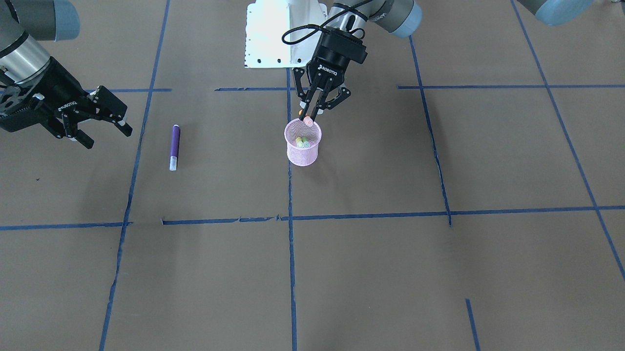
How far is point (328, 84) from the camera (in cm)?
68.6
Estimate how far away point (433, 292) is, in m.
0.775
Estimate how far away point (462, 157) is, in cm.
92.4
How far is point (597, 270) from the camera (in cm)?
81.2
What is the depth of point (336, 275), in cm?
78.3
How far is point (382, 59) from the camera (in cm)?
106.2
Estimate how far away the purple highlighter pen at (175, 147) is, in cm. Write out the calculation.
Edge pixels: (174, 170), (176, 124)
Real span: about 12.9 cm
Span in pixels = sqrt((176 - 174)^2 + (170 - 124)^2) = 46 px
Focal length: about 340 px
Distance from the camera = focal length * real span / span in pixels = 340 * 12.9 / 46 = 95.3 cm
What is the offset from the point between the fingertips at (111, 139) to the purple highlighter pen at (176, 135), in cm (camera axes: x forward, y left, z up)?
23.7, -3.3, 3.8
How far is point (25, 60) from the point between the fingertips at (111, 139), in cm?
19.5
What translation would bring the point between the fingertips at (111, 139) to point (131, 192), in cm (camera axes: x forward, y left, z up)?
17.3, 5.3, -11.3
